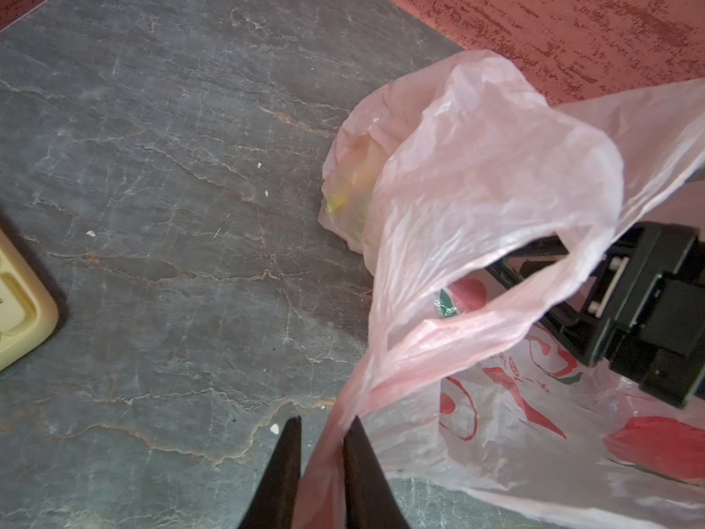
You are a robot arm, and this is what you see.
Prompt: Estimate the camera's range to the spot at pixel column 665, row 61. (in millimetres)
Response: 475 mm

Prompt: how far between the spot at pixel column 118, row 126 and the spot at pixel column 31, row 461
(in millimetres)
Response: 232 mm

Prompt: Am I right that the spot at pixel column 337, row 276 is closer to the camera than the spot at pixel column 180, row 466, or not? Write 1 for yes and 0 for no.
Response: 0

Prompt: whats closer to the camera the spot at pixel column 118, row 126 or the spot at pixel column 31, row 461
Response: The spot at pixel column 31, row 461

Prompt: how far away is the spot at pixel column 17, row 153 from the camera in this shot
(in millimetres)
Response: 198 mm

Prompt: In this picture, how far from the camera is the spot at pixel column 179, row 50, in millimetres?
Response: 284 mm

